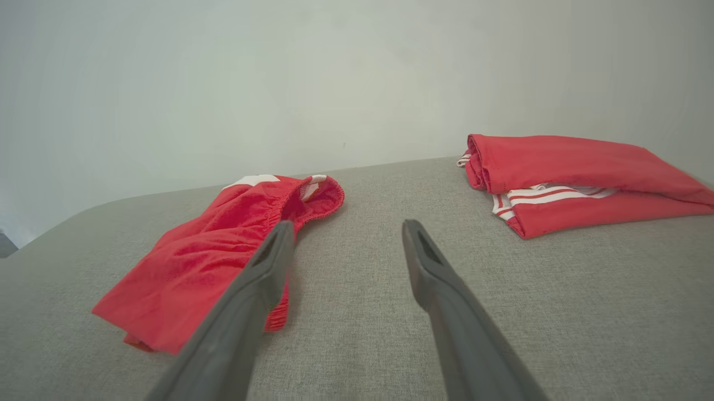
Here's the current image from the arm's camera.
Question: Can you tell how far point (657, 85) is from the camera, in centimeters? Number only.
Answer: 46.9

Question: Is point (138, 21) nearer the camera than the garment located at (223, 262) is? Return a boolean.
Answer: False

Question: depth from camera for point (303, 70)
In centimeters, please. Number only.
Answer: 52.8

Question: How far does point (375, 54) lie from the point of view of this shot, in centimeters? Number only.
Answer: 50.2

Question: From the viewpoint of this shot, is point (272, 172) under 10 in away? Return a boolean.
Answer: False

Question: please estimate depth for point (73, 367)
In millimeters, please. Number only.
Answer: 211

